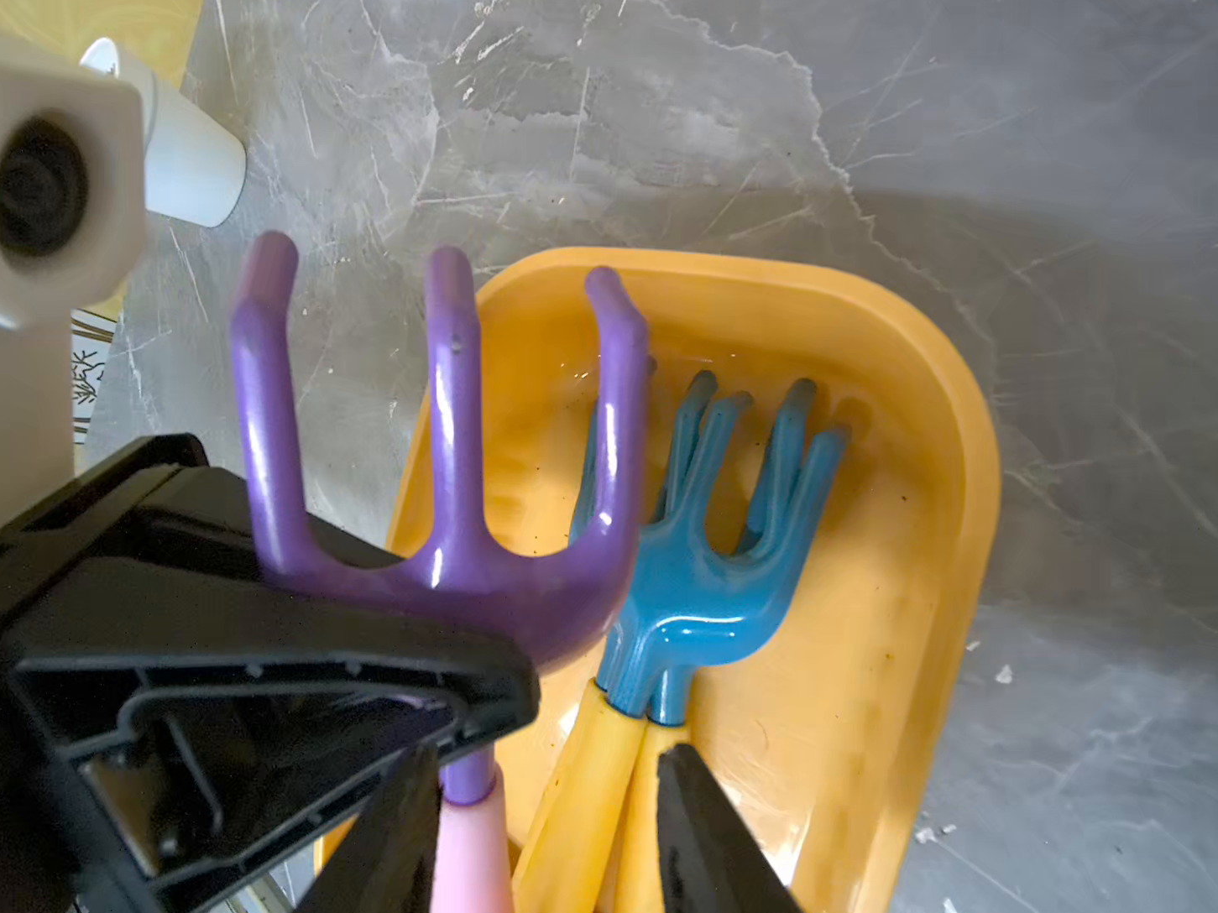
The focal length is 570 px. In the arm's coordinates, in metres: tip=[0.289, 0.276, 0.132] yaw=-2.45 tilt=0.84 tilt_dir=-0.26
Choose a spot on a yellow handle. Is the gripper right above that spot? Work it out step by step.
Yellow handle: pixel (579, 811)
Spot straight below the gripper: (730, 669)
Error right in the picture ≈ -0.044 m
Error up in the picture ≈ -0.042 m
Picture right, in the arm's axes = (cos(yaw), sin(yaw)) = (cos(-2.45), sin(-2.45)) = (-0.770, -0.638)
Picture up, in the arm's axes = (-sin(yaw), cos(yaw)) = (0.638, -0.770)
Move = error right × picture right + error up × picture up = -0.044 × (-0.770, -0.638) + (-0.042) × (0.638, -0.770) = (0.007, 0.060) m
New position = tip + move = (0.289, 0.276) + (0.007, 0.060) = (0.296, 0.336) m
Distance to move = √(0.007² + 0.060²) = 0.060 m
Lined up (within 0.02 m)? 0.060 ≥ 0.02, so no
